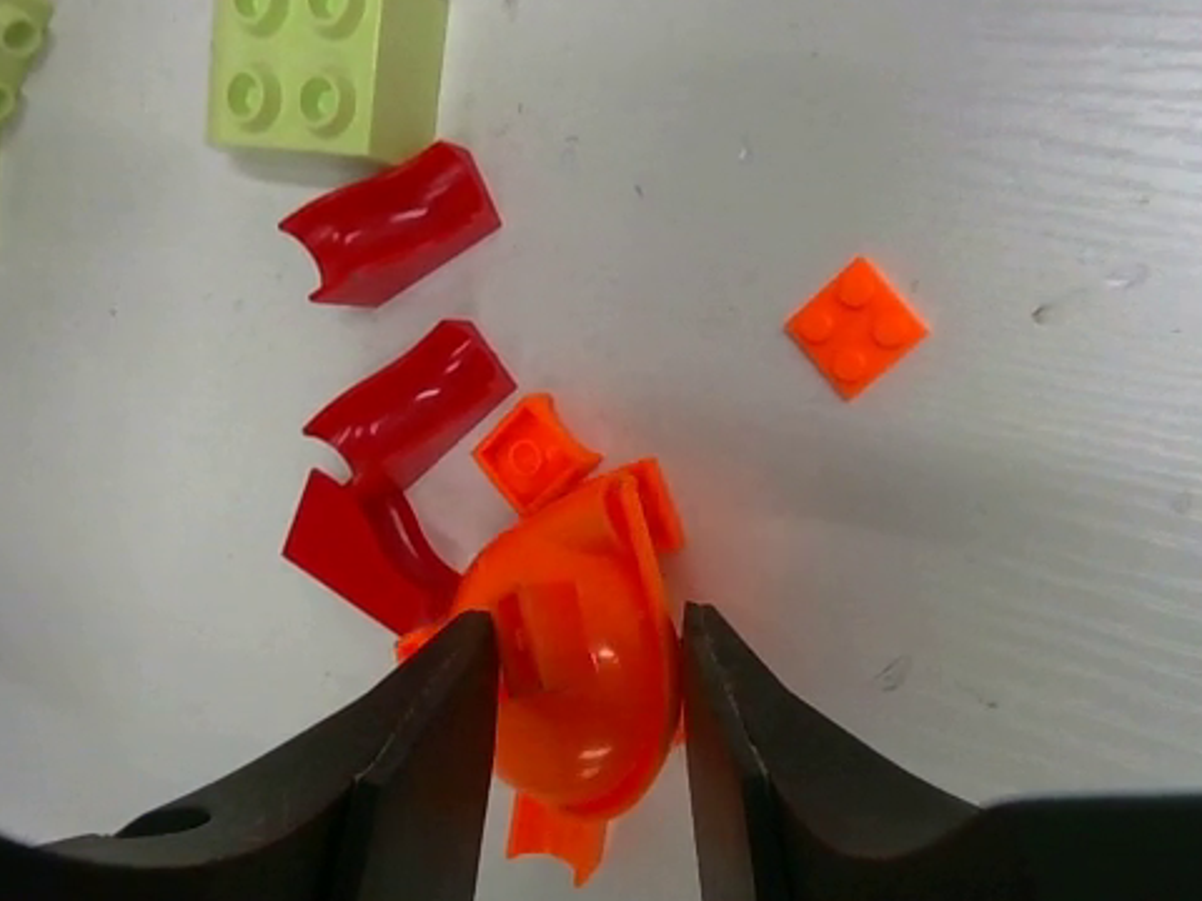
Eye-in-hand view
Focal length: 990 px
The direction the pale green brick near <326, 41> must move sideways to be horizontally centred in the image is right.
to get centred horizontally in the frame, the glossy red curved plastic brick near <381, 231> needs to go right.
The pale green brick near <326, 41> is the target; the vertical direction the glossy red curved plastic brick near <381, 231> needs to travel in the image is up.
